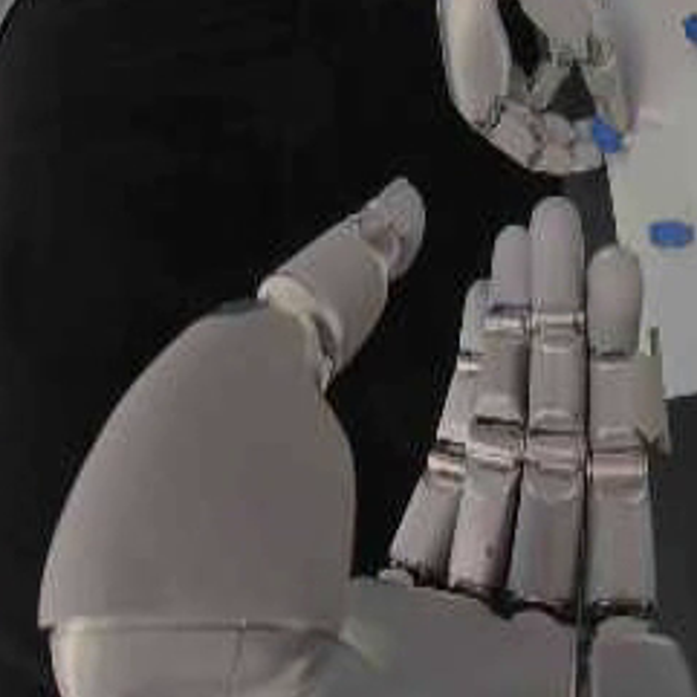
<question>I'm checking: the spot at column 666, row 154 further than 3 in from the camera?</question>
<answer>Yes</answer>
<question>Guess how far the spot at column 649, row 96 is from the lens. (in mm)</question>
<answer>About 215 mm.</answer>
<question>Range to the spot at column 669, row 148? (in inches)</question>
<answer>I'd say 7.9 in.</answer>
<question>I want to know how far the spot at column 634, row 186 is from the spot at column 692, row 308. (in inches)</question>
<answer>It comes to 4.0 in.</answer>
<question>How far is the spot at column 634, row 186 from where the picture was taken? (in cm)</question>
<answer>Estimated at 24.6 cm.</answer>
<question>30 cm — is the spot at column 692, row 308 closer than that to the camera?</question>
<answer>Yes</answer>
